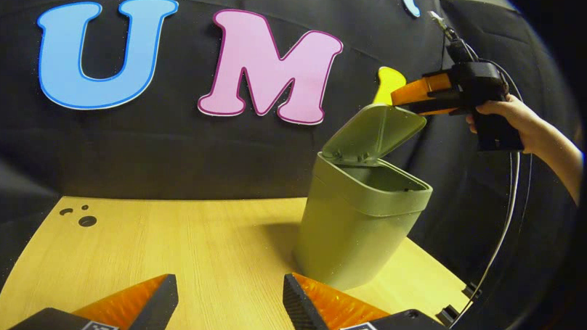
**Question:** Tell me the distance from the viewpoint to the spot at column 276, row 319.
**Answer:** Around 13.6 inches

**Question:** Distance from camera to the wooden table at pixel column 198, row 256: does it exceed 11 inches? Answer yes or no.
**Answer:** Yes

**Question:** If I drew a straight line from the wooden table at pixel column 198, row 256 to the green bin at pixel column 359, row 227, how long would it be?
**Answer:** Around 14.0 inches

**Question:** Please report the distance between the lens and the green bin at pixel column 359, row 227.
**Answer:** Around 14.9 inches

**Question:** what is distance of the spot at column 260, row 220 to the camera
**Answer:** Around 26.4 inches

